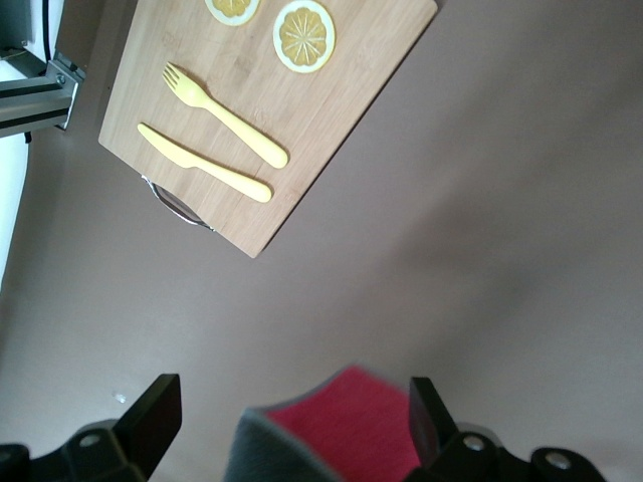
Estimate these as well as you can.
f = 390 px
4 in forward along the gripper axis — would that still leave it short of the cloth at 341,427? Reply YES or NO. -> NO
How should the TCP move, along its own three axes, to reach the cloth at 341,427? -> 2.0 cm right; 4.6 cm down; 4.1 cm forward
